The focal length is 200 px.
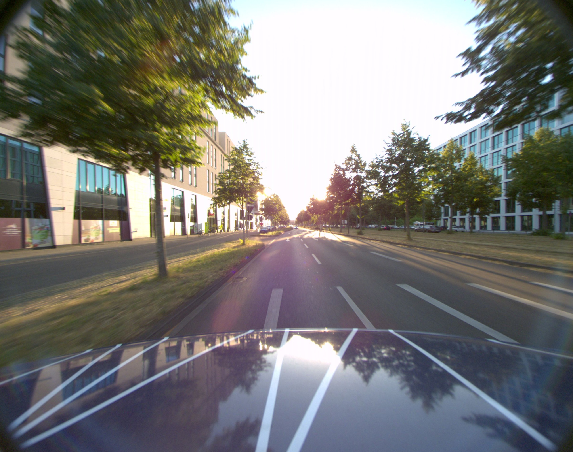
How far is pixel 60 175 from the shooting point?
14.3m

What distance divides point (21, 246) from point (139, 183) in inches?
436

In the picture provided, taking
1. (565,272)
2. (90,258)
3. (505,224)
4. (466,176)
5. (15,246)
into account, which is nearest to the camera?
(565,272)

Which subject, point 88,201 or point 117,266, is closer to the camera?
point 117,266

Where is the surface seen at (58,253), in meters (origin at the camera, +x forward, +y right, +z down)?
(12.59, -14.36, 1.58)

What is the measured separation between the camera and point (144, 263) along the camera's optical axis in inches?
385

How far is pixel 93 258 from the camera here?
434 inches

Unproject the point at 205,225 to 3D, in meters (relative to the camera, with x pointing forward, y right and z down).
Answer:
(37.96, -15.44, -0.62)

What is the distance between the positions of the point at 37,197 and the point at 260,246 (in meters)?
14.8

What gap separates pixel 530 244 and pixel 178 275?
66.5ft

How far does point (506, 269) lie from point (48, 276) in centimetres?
1597

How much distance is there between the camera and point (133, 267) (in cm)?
904

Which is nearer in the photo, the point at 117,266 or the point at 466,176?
the point at 117,266

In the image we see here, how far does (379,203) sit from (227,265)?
41.6 m

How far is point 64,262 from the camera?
9.94m

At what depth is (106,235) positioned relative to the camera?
59.1 ft

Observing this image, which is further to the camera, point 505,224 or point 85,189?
point 505,224

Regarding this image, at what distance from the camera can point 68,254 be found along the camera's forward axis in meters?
12.2

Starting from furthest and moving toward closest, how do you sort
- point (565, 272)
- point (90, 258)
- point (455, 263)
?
1. point (90, 258)
2. point (455, 263)
3. point (565, 272)

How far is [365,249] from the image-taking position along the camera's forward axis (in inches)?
486

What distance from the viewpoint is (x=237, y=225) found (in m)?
61.5

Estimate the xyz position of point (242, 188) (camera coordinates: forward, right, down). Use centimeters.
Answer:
(1318, -297, -259)

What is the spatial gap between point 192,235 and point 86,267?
24.1 m
